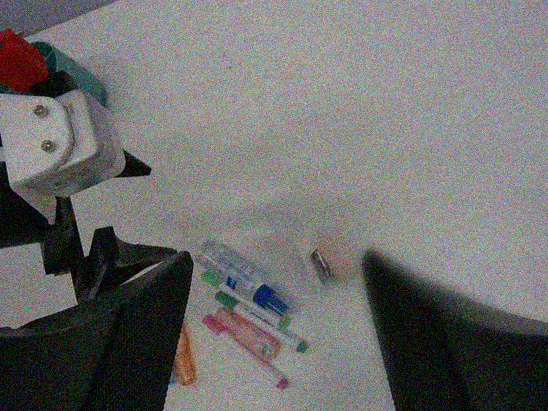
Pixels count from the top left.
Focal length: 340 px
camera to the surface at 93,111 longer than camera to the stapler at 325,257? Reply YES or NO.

NO

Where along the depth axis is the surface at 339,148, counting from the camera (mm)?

393 mm

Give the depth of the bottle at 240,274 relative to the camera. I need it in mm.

376 mm

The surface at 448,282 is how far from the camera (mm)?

322 mm

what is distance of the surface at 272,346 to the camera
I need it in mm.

360 mm

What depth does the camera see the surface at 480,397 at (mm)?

66 mm

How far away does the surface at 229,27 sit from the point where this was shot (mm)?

498 mm

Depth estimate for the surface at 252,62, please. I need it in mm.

468 mm

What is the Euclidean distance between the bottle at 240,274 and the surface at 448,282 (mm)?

213 mm

